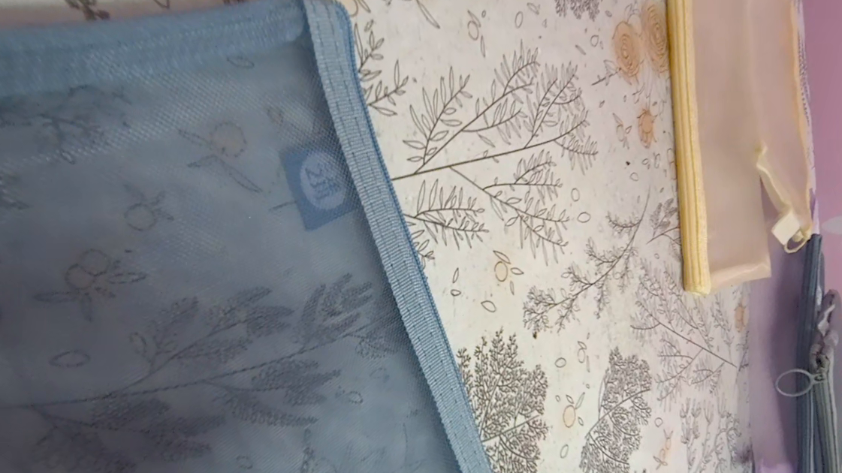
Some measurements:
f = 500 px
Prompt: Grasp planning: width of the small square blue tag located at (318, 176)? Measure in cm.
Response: 1.7 centimetres

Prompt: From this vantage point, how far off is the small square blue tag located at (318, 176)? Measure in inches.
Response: 5.6 inches

